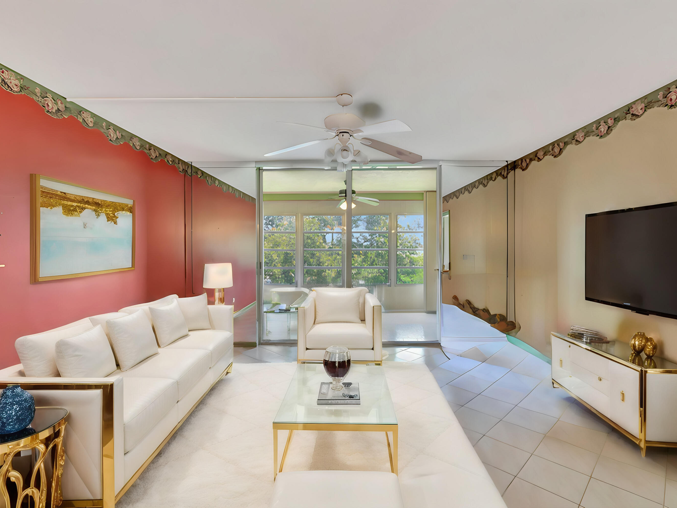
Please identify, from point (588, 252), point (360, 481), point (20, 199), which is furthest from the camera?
point (588, 252)

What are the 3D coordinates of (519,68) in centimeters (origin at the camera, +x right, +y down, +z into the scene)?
(117, -119, 209)

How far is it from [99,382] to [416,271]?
364 cm

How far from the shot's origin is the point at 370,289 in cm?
447

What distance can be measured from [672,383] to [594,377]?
0.44 metres

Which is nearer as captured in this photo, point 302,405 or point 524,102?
point 302,405

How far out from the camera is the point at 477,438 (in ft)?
7.18

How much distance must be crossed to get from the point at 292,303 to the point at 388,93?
2920mm

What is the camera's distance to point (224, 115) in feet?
9.48

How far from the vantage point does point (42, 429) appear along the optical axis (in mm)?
1379

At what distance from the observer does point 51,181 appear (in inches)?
106

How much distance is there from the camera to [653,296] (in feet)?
7.45

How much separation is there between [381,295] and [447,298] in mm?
908

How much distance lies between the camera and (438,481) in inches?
68.9

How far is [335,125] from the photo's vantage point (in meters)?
2.35

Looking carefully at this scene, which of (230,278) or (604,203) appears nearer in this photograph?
(604,203)

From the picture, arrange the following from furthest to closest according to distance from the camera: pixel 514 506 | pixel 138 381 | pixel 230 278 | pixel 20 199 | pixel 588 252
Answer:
pixel 230 278 > pixel 588 252 > pixel 20 199 > pixel 138 381 > pixel 514 506

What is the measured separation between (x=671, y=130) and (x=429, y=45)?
1856 millimetres

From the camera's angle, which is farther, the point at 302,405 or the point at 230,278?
the point at 230,278

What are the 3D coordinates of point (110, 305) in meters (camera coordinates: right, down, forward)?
(-2.32, 0.53, 3.42)

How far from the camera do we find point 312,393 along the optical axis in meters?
2.11

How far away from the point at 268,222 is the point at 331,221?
86 centimetres

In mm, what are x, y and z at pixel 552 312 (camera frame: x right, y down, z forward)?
(2406, 650, 3621)
